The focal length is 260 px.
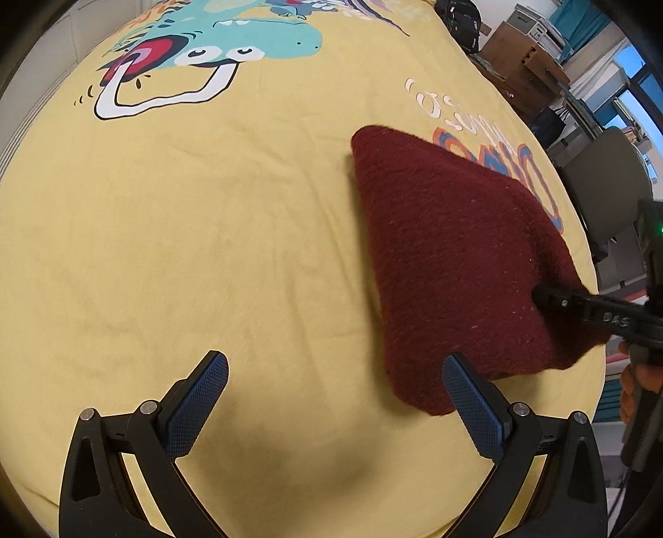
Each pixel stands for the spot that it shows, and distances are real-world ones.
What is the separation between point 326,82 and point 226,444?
0.431 meters

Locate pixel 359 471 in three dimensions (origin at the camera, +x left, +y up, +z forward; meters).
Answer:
(-0.020, -0.155, 0.164)

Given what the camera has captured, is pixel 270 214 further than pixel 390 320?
Yes

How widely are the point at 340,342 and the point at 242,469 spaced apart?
129 millimetres

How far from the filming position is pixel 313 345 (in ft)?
0.608

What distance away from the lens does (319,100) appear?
0.873ft

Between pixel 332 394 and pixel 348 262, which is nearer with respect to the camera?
pixel 332 394

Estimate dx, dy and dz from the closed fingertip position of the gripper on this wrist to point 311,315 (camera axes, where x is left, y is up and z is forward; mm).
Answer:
(17, 8, 61)

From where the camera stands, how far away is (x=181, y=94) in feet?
0.731

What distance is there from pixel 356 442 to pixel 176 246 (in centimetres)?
21.4

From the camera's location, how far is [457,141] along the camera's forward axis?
315mm

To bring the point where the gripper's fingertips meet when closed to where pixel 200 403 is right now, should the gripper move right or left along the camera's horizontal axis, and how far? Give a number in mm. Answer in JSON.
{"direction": "left", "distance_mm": 52}

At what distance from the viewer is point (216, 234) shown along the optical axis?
192 mm

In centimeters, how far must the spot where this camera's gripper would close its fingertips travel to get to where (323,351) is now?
5.9

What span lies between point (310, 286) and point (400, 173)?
117 millimetres

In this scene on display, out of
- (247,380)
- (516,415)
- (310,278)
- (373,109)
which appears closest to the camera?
(516,415)

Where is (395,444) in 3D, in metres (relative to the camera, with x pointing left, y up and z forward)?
(-0.052, -0.138, 0.179)

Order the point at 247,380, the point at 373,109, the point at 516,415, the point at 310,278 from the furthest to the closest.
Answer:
1. the point at 373,109
2. the point at 310,278
3. the point at 247,380
4. the point at 516,415

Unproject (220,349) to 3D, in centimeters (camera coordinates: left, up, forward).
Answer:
(8.3, -5.1, 16.9)

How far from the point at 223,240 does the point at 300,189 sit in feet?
0.270

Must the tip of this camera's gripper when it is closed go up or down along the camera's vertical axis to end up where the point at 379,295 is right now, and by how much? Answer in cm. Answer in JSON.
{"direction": "up", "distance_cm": 2.4}

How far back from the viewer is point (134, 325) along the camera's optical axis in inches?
6.12

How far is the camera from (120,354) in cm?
14.6

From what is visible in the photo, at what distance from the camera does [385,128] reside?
0.708ft

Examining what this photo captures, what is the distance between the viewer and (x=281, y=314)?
187 mm

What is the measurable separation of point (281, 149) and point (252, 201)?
6.9 cm

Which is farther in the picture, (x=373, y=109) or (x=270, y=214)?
(x=373, y=109)
